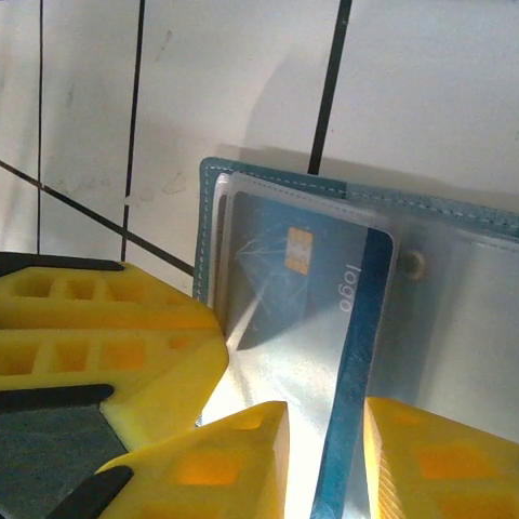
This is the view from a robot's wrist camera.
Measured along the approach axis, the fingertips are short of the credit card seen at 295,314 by 2.9 centimetres.
